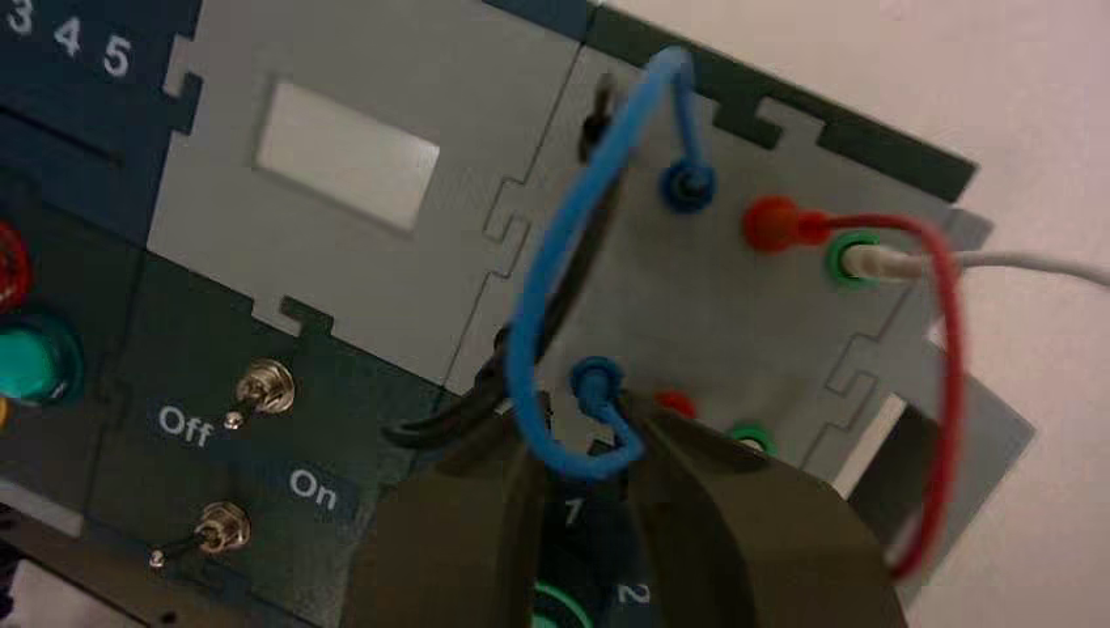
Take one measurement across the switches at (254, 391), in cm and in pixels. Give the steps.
Physical size ≈ 1.4 cm
Opposite edges: (246, 369), (262, 412)
Size in pixels = √((262 − 246)² + (412 − 369)²) = 46 px
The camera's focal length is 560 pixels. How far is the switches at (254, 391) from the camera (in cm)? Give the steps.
Depth = focal length × physical size / size in pixels = 560 × 1.4 / 46 = 17.0 cm
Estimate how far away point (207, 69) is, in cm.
15.2
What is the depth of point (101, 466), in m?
0.185
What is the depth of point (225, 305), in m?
0.166
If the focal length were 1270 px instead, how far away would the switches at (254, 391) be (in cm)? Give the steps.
Depth = focal length × physical size / size in pixels = 1270 × 1.4 / 46 = 38.7 cm
